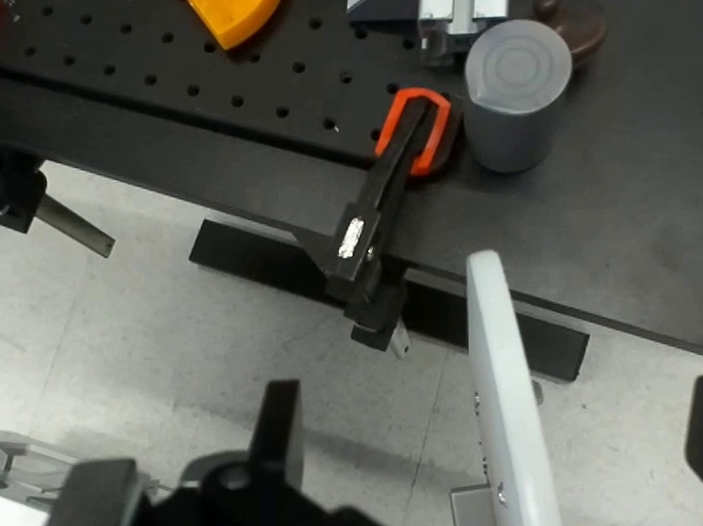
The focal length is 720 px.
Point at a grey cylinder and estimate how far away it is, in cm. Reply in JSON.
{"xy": [520, 54], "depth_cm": 30.2}
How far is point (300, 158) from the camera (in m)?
0.374
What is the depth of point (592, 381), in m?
1.053
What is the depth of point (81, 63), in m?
0.395
